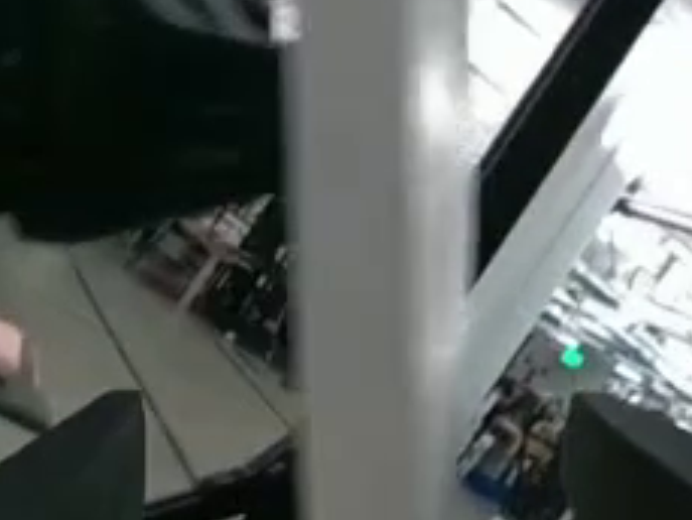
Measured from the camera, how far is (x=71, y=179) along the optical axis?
0.18 meters

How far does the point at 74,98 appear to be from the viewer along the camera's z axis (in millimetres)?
172

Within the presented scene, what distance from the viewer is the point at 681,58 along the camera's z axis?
372.0 cm

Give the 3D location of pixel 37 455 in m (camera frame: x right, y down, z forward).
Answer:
(-0.027, 0.017, 0.084)

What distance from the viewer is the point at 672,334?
14.837 ft

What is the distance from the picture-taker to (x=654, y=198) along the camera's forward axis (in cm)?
434.0

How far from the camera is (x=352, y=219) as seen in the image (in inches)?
4.17

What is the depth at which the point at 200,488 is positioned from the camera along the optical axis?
657mm

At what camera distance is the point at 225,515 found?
25.81 inches

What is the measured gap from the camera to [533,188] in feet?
2.05

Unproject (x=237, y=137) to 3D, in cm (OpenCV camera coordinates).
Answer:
(-2.1, -2.3, 18.6)

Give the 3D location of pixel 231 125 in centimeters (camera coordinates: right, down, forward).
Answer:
(-2.2, -2.6, 18.6)
